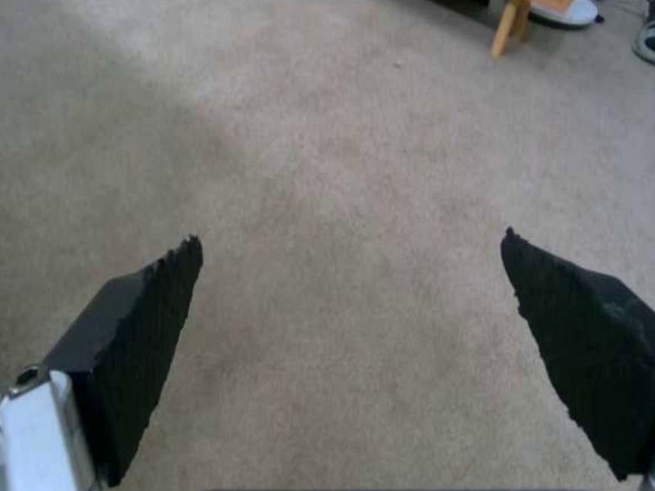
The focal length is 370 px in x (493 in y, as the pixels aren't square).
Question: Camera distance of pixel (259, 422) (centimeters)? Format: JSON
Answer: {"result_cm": 45.9}

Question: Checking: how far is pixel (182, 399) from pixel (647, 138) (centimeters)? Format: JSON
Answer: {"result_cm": 119.7}

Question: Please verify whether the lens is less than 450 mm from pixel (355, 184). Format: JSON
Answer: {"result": false}

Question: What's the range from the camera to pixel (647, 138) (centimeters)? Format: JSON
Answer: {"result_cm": 97.4}

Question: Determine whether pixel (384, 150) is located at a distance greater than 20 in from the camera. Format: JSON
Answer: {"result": true}

